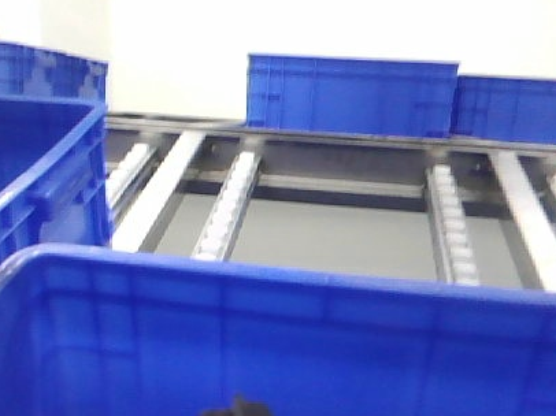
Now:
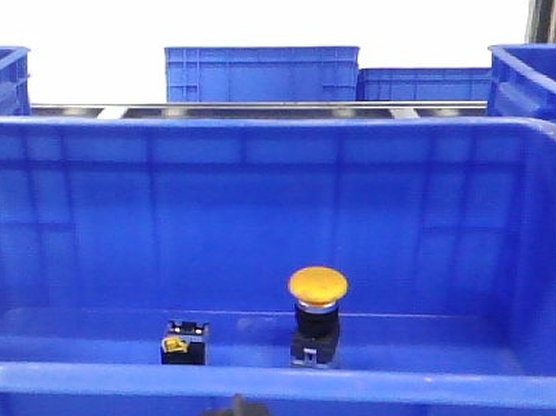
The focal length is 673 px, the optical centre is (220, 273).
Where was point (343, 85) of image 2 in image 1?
[437, 102]
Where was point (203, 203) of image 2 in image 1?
[277, 350]
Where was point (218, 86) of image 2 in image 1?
[302, 98]
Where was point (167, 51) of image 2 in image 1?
[251, 57]
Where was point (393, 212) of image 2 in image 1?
[491, 383]
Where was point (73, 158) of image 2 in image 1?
[141, 295]
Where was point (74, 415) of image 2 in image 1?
out of view
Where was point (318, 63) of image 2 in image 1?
[412, 78]
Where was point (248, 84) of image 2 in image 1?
[334, 96]
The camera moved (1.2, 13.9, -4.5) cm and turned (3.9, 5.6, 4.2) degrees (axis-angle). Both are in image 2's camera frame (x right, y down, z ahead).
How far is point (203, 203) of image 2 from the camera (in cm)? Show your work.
Same point in image 1: (277, 350)
Lens distortion: small
Without the rotation = (277, 350) rotated by (-3.9, -5.6, -4.2) degrees = (219, 394)
Parallax in y = 394 - 203 = 191 px
Pixels from centre = 394 - 273 = 121 px
Depth = (focal length * move down - pixels from centre * move ahead) / parallax = (673 * 13.9 - 121 * (-4.5)) / 191 = (9354.7 - (-544.5)) / 191 = 9899.2 / 191 = 51.8 cm
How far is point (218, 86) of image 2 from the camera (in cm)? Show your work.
Same point in image 1: (302, 98)
Lens distortion: small
Without the rotation = (302, 98) rotated by (-3.9, -5.6, -4.2) degrees = (224, 144)
Parallax in y = 144 - 86 = 58 px
Pixels from centre = 144 - 273 = -129 px
Depth = (focal length * move down - pixels from centre * move ahead) / parallax = (673 * 13.9 - (-129) * (-4.5)) / 58 = (9354.7 - 580.5) / 58 = 8774.2 / 58 = 151.3 cm
